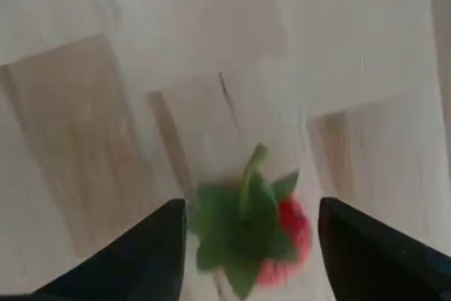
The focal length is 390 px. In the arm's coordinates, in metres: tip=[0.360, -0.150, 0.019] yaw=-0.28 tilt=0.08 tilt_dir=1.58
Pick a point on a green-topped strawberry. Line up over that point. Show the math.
Green-topped strawberry: pixel (251, 236)
Going straight down, the gripper lands at: (253, 188)
Error right in the image ≈ -0.001 m
Error up in the image ≈ -0.014 m
Image right, in the arm's axes = (cos(yaw), sin(yaw)) = (cos(-0.28), sin(-0.28)) = (0.961, -0.276)
Image up, in the arm's axes = (-sin(yaw), cos(yaw)) = (0.276, 0.961)
Move = error right · image right + error up · image up = -0.001 · (0.961, -0.276) + (-0.014) · (0.276, 0.961) = (-0.005, -0.013) m
Goal = tip + move = (0.360, -0.150) + (-0.005, -0.013) = (0.355, -0.163) m
Length of the move = √((-0.005)² + (-0.013)²) = 0.014 m
Lined up to begin with (within 0.02 m)? 0.014 < 0.02, so yes
